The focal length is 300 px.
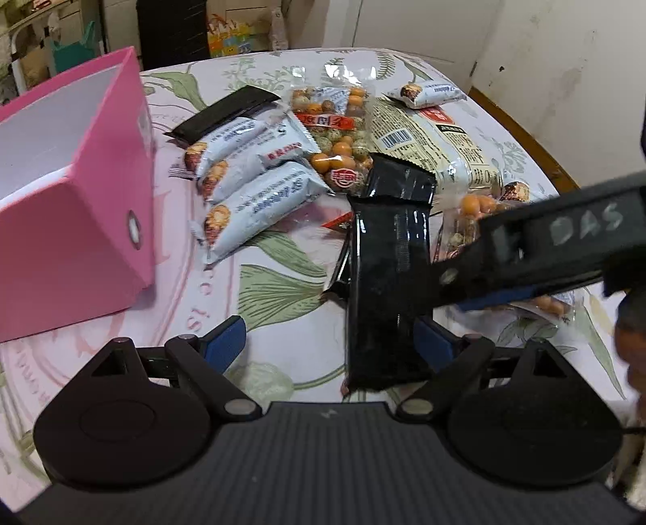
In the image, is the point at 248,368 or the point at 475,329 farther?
the point at 475,329

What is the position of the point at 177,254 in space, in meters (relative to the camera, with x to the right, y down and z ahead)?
(-0.105, 0.004, 0.196)

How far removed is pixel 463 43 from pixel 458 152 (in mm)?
1592

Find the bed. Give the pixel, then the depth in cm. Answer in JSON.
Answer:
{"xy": [279, 282], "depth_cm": 19.5}

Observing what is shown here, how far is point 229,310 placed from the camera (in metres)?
0.18

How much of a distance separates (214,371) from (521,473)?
81mm

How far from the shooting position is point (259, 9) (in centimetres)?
131.9

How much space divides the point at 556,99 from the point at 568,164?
33.9 centimetres

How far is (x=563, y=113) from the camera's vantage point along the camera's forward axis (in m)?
1.03

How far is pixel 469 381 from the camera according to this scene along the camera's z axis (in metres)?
0.07

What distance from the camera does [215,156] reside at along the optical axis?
233 mm

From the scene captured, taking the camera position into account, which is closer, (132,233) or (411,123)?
(132,233)

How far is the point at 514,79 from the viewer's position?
122.8cm

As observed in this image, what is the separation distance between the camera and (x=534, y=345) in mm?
80

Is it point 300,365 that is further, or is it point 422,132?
point 422,132

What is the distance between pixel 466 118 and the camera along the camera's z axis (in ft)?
1.27

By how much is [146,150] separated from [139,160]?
0.116 ft

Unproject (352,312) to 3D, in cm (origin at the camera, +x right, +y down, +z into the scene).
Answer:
(1.5, 3.6, 16.9)
